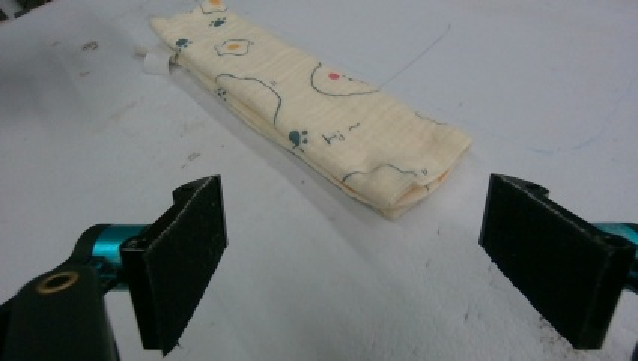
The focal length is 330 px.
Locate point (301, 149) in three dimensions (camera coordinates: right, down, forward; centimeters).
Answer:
(-1.0, -1.8, 19.1)

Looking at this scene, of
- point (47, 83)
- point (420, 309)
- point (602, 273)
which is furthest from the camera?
point (47, 83)

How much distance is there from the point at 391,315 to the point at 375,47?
0.703 ft

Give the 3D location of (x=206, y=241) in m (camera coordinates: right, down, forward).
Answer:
(-0.030, 0.017, 0.088)

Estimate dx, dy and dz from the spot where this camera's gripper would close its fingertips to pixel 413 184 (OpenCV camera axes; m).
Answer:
(0.037, -0.005, 0.046)

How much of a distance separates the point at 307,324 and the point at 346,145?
0.309ft

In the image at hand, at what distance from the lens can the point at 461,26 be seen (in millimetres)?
275

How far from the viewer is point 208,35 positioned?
28.1cm

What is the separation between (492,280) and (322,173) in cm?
10.1

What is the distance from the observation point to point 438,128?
183 mm

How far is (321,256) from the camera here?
0.168m

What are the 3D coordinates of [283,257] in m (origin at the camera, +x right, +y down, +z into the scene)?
(-0.018, 0.040, 0.170)

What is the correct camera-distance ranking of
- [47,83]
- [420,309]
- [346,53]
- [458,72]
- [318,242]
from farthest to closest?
1. [47,83]
2. [346,53]
3. [458,72]
4. [318,242]
5. [420,309]

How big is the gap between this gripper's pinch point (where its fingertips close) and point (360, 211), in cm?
7.0

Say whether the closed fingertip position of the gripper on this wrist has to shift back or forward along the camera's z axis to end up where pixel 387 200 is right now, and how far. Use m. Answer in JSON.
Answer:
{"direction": "forward", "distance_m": 0.041}

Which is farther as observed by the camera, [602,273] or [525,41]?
[525,41]

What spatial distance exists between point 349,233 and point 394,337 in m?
0.054

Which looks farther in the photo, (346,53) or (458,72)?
(346,53)

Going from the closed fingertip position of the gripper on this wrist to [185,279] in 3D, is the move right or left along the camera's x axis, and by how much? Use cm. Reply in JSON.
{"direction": "left", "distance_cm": 4.0}

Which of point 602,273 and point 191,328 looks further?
point 191,328

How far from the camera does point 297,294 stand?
0.518 ft

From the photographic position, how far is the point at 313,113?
0.203 meters

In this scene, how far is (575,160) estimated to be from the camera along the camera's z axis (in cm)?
18.1

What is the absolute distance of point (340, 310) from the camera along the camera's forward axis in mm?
150

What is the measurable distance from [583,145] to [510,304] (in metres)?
0.110

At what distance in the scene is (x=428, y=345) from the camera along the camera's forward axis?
0.449ft
